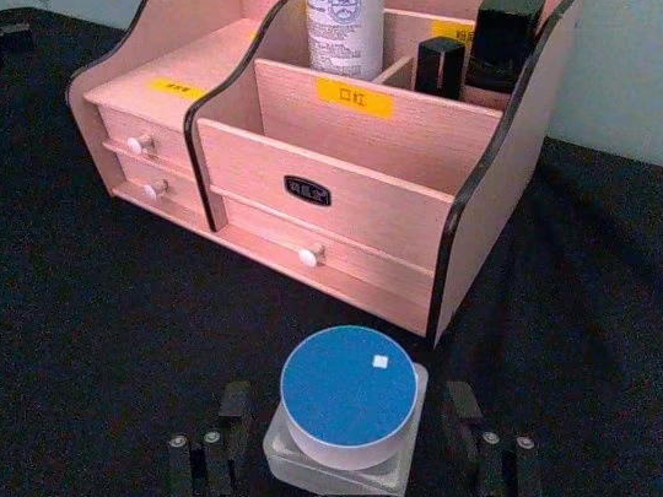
depth of the tiered storage box near <340, 184> relative to the blue-lidded watermelon frost near <349, 393>, how much more
Reply in plain English.
The tiered storage box near <340, 184> sits 0.070 m further back.

Depth of the facial cleanser near <343, 12> from the viewer? Reply in plain English.
That's 0.262 m.

Find the distance between point <559, 475> and the camera. Reply in plain English.
It's roughly 0.212 m from the lens.

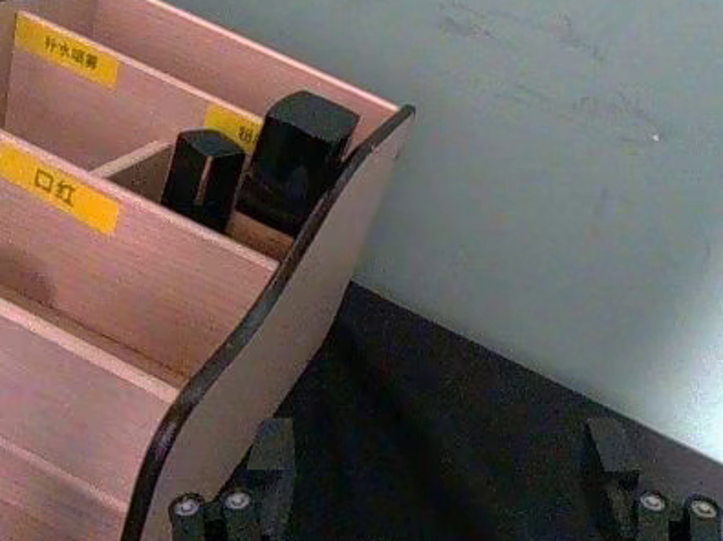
depth of point <381, 295> relative to point <630, 11>, how much more
Reply in plain English.
Point <381, 295> sits 0.119 m further back.

Depth of point <72, 295> from the viewer? Reply in plain English.
That's 0.275 m.

Find the distance between point <573, 410> and the camera. Reply in plain English.
It's roughly 0.412 m from the lens.

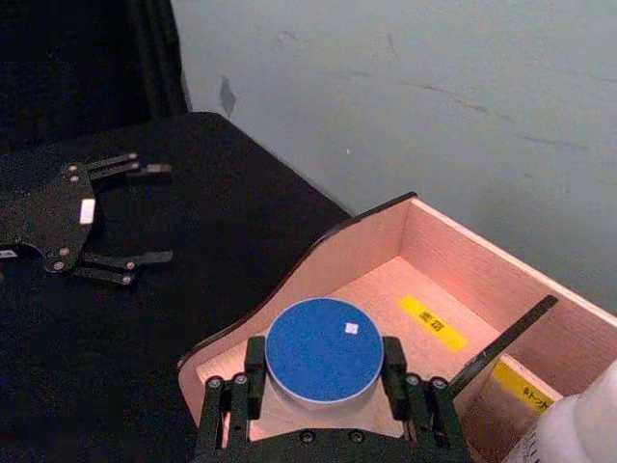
depth of point <185, 130> relative to point <182, 198>, how much more
Reply in plain English.
Point <185, 130> sits 0.170 m further back.

Depth of the blue lid near <322, 348> from the viewer? Reply in plain English.
That's 0.149 m.

Find the distance between point <56, 161> and the camera. Reply in plain English.
It's roughly 0.597 m from the lens.

